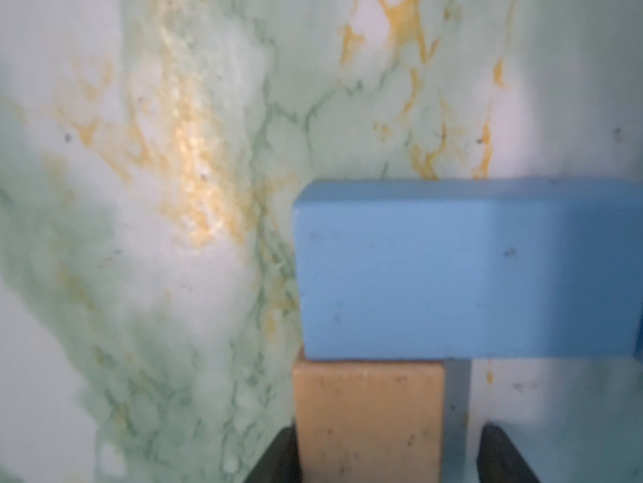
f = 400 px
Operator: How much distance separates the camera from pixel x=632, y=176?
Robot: 2.8 inches
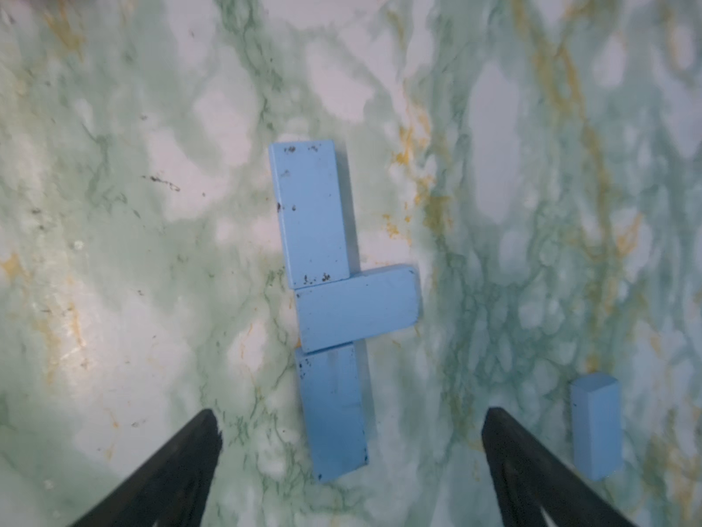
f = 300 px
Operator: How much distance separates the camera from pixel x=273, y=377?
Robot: 5.8 inches
